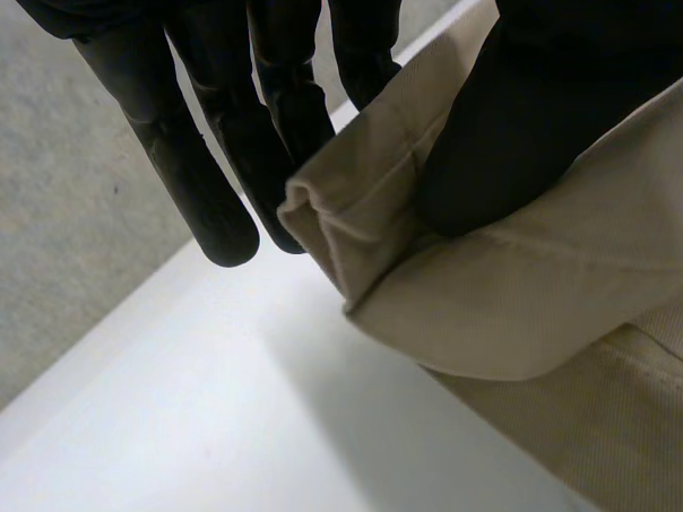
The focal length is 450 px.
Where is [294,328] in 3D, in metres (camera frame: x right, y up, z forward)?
(-0.028, -0.043, 0.264)

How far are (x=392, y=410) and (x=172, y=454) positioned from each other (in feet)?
0.451

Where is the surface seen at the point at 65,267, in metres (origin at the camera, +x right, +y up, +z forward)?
(-0.319, -0.013, 0.513)

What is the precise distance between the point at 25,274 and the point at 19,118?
0.554 ft

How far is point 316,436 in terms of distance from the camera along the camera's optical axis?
19.0 cm

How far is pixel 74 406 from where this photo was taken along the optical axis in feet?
1.241

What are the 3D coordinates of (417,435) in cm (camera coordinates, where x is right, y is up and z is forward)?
(2.8, -6.7, 16.3)

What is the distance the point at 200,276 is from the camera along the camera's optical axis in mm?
434

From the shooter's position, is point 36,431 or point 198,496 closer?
point 198,496

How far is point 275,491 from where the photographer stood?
181 millimetres

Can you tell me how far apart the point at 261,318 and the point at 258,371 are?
50 mm

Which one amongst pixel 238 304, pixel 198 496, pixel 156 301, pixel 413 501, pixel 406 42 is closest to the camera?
pixel 413 501

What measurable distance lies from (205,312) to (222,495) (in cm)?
18.2

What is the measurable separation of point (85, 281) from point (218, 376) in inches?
13.53

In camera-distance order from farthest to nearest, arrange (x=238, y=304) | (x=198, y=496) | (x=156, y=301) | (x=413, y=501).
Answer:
(x=156, y=301)
(x=238, y=304)
(x=198, y=496)
(x=413, y=501)

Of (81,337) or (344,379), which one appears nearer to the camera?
(344,379)

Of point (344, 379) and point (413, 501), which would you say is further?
point (344, 379)

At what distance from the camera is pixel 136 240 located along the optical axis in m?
0.539

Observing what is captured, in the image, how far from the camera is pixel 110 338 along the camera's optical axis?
460mm

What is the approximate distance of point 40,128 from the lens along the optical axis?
474 millimetres

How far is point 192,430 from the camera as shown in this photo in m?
0.246

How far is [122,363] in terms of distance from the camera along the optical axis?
38.3cm

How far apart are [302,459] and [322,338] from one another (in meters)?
0.069
